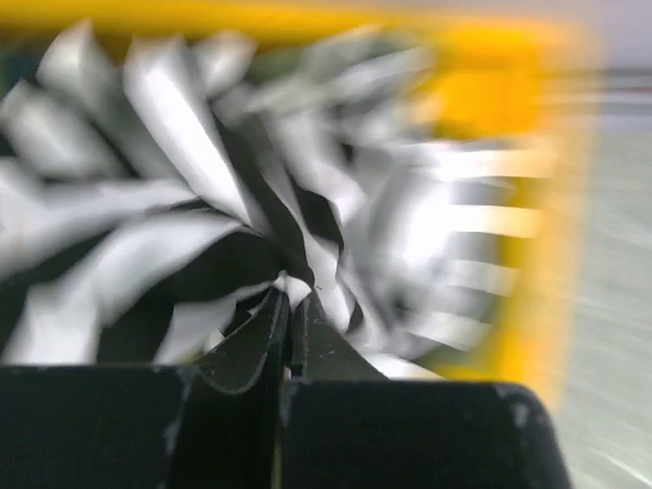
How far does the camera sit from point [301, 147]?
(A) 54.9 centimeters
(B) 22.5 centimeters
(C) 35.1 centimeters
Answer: (B) 22.5 centimeters
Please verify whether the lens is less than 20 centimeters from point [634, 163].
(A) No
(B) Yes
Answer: (A) No
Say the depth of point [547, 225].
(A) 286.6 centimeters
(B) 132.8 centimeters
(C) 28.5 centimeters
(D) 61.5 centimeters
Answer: (C) 28.5 centimeters
